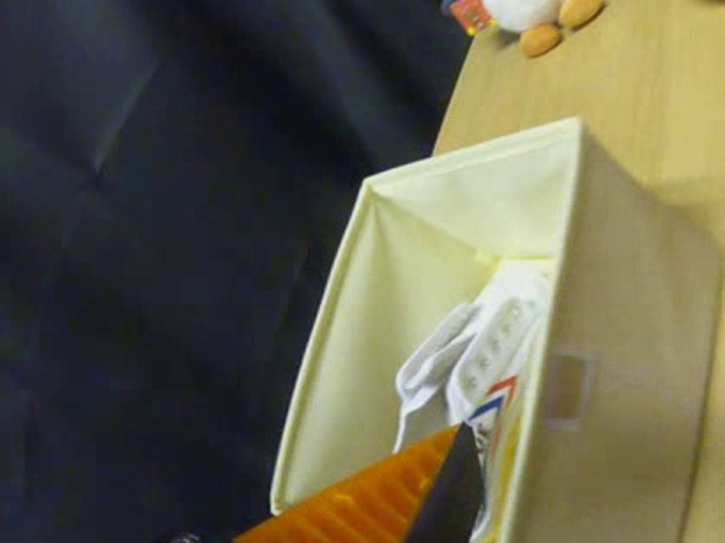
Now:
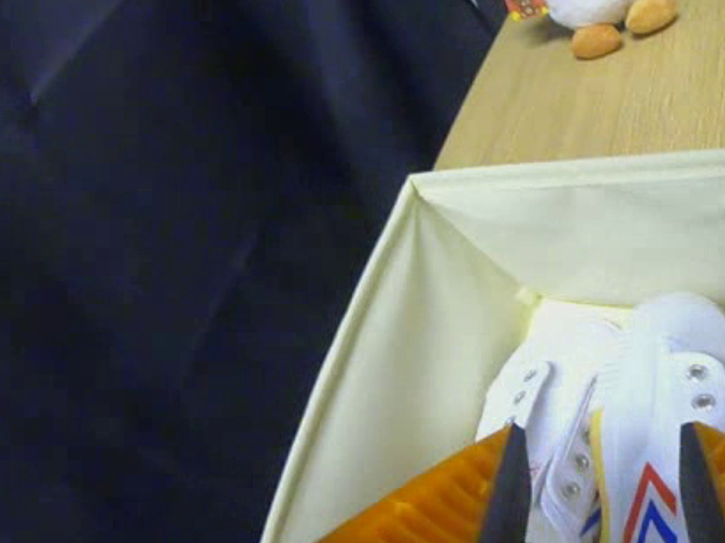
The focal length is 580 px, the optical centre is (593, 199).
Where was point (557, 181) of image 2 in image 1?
[440, 168]
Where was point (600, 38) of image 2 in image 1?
[540, 37]
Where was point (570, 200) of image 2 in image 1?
[454, 180]
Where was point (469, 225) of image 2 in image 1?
[420, 209]
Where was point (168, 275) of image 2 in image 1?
[240, 291]
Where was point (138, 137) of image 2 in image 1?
[193, 180]
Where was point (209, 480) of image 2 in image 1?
hidden
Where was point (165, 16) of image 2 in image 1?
[193, 77]
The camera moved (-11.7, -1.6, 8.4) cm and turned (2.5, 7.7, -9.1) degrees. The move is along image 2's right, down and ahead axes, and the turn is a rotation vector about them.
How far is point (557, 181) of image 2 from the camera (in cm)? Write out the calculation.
Same point in image 1: (440, 168)
Lens distortion: small
With the camera's turn undone = (440, 168) rotated by (-2.5, -7.7, 9.1) degrees = (359, 161)
Disparity in x = 359 - 557 = -198 px
Pixels from centre = 359 - 593 = -234 px
Depth = (focal length · move right - pixels from centre · move ahead) / disparity = (580 · (-11.7) - (-234) · 8.4) / (-198) = (-6786 - (-1965.6)) / (-198) = -4820.4 / (-198) = 24.3 cm
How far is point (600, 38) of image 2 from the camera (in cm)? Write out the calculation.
Same point in image 1: (540, 37)
Lens distortion: too large to triangulate
Estimated depth ≈ 54.1 cm
